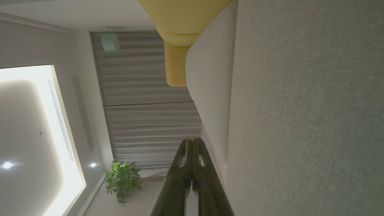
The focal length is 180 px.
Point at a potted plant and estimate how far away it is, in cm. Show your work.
Position in the image: (122, 178)
Opposite edges: (106, 192), (135, 167)
Size in pixels = sqrt((135 - 106)**2 + (192 - 167)**2) = 38 px
Real size ~ 72.2 cm
Distance = focal length * real size / size in pixels = 180 * 72.2 / 38 = 342.0 cm
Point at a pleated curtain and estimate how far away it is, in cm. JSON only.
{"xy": [147, 104], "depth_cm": 388.9}
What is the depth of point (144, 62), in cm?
360.0
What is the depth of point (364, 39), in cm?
10.5
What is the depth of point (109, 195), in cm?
351.1
